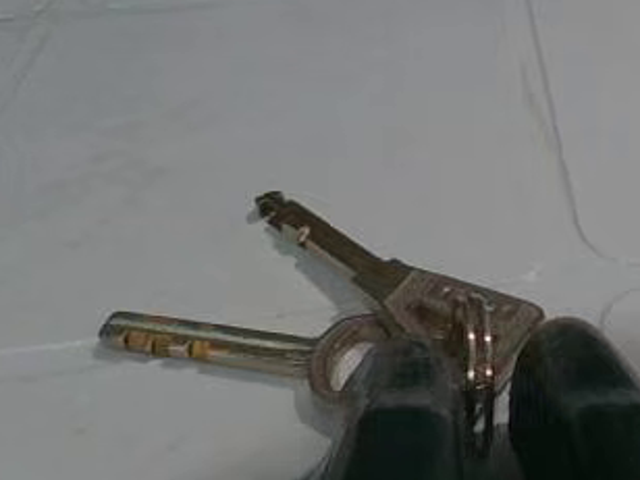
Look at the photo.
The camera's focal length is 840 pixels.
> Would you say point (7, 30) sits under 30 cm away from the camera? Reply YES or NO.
YES
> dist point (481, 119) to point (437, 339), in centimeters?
6 cm
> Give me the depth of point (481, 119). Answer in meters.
0.17 m
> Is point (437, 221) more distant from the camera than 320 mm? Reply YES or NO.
NO
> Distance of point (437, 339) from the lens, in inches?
5 in
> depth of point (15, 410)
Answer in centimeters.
12 cm
